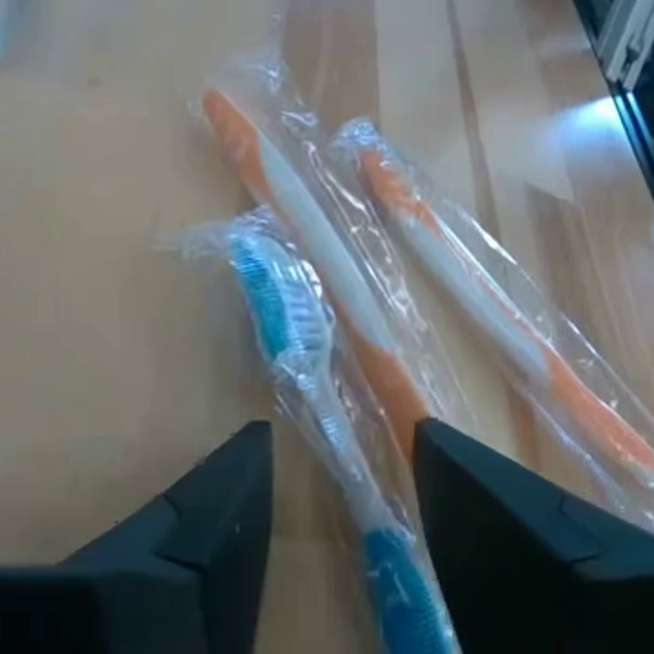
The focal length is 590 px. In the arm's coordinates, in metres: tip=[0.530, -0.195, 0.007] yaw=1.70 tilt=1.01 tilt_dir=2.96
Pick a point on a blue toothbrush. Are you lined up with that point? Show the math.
Blue toothbrush: at (311, 393)
Where the gripper would land if lowered straight down: (331, 449)
Offset right in the image ≈ -0.006 m
Offset up in the image ≈ 0.010 m
Image right, in the arm's axes = (cos(yaw), sin(yaw)) = (cos(1.70), sin(1.70)) = (-0.129, 0.992)
Image up, in the arm's axes = (-sin(yaw), cos(yaw)) = (-0.992, -0.129)
Move = offset right × image right + offset up × image up = -0.006 × (-0.129, 0.992) + 0.010 × (-0.992, -0.129) = (-0.009, -0.007) m
New position = tip + move = (0.530, -0.195) + (-0.009, -0.007) = (0.521, -0.202) m
Distance to move = √((-0.009)² + (-0.007)²) = 0.011 m
Lined up (within 0.02 m)? 0.011 < 0.02, so yes
